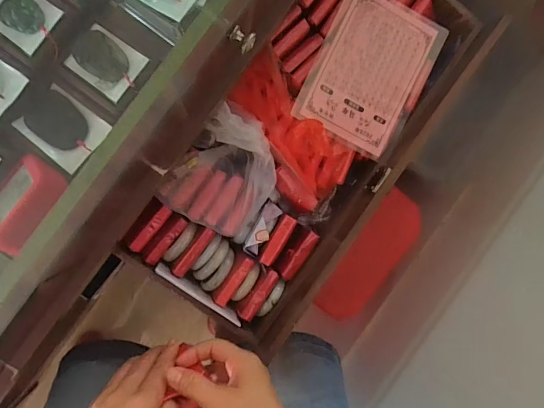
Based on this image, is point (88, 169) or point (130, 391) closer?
point (88, 169)

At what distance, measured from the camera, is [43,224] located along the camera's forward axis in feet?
0.93

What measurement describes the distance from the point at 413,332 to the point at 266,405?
1.485ft

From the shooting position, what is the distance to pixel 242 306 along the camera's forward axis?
550 mm

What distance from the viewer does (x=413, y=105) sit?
555mm

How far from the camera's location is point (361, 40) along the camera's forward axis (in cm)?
53.9

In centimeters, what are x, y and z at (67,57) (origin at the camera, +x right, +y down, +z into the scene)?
(-18.6, -13.2, 34.4)

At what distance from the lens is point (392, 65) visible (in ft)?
1.80

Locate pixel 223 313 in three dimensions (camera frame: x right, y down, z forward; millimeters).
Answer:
(-67, 152, 528)

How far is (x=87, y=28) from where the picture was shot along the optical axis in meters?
0.35

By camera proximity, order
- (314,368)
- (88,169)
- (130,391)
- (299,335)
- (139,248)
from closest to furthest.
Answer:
(88,169) → (130,391) → (139,248) → (314,368) → (299,335)

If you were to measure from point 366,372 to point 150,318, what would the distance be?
2.433 feet

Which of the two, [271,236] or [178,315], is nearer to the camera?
[271,236]

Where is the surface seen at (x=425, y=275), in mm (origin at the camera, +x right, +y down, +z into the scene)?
(305, 142, 755)

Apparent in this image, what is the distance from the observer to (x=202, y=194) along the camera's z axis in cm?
52.6

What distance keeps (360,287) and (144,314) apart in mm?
747

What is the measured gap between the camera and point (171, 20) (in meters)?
0.32

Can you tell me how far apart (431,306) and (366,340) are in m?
0.16

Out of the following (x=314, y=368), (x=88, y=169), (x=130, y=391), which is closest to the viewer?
(x=88, y=169)

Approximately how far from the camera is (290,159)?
1.641 ft

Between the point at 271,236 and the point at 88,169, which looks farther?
the point at 271,236

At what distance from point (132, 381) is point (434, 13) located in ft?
2.02

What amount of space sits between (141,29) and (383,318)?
0.68 metres
